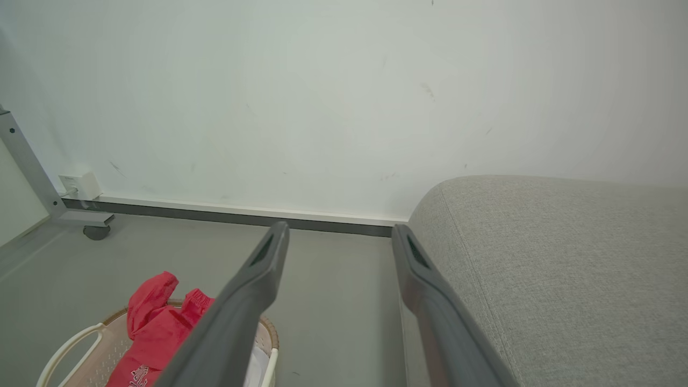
the spot at (588,77) camera range (m): 0.525
estimated depth of the spot at (310,217) (m): 0.809
range delta the spot at (479,98) minus the spot at (625,241) (m): 0.312
foreground pick, the spot at (372,299) vs the spot at (600,200): spot at (600,200)
sensor-to-spot at (501,166) distance (m): 0.660
the spot at (310,217) / the spot at (372,299) distance (m): 0.311
